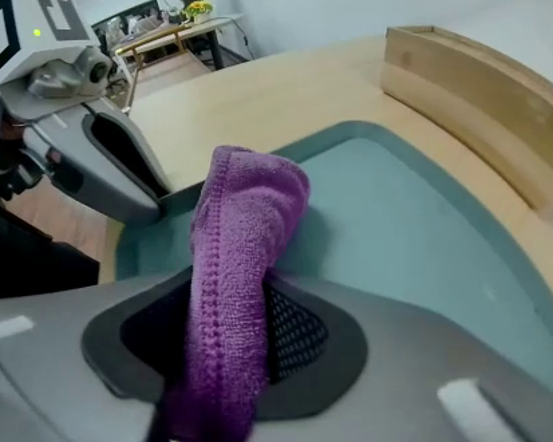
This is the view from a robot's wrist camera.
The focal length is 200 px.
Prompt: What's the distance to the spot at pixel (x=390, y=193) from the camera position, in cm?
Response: 14.6cm

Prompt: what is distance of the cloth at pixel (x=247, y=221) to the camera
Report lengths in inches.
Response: 3.0in

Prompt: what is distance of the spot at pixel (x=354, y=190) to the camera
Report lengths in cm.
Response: 14.8cm

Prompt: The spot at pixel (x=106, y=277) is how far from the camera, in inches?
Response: 4.3in

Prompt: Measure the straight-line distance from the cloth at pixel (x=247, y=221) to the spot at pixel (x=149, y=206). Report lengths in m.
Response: 0.082m

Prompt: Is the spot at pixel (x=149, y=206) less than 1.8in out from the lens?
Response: nope

